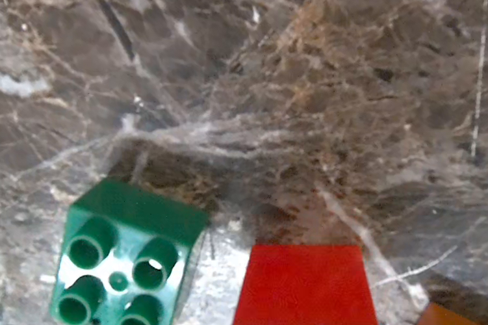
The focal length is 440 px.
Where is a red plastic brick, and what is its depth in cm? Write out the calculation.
Location: (307, 288)
Opposite edges: (242, 287), (369, 287)
Span in pixels = 369 - 242 = 127 px
Physical span ~ 3.2 cm
Distance = focal length * physical span / span in pixels = 440 * 3.2 / 127 = 11.1 cm
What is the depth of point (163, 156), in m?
0.12
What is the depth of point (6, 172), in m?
0.13
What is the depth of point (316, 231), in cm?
12.9
